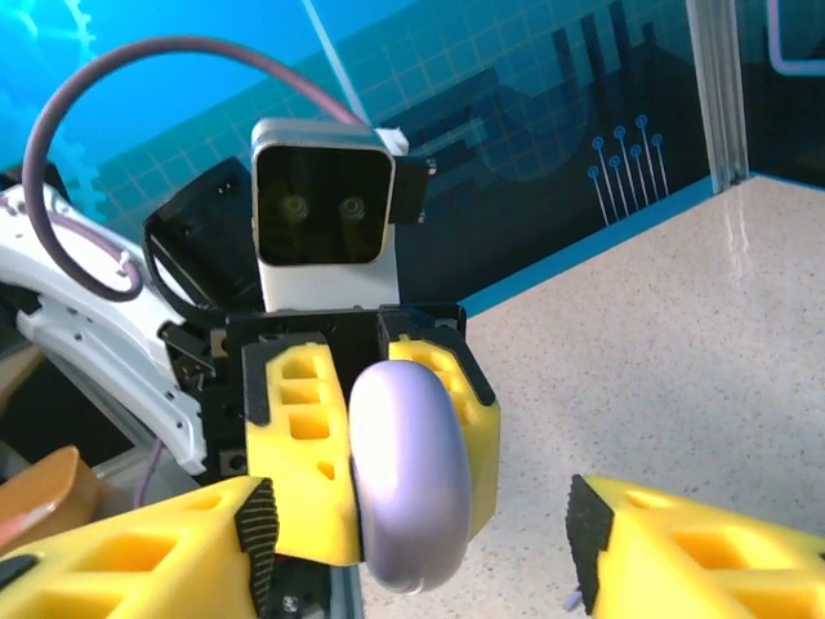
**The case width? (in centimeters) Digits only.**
2.5

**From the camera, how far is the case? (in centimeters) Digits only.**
9.5

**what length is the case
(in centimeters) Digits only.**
4.8

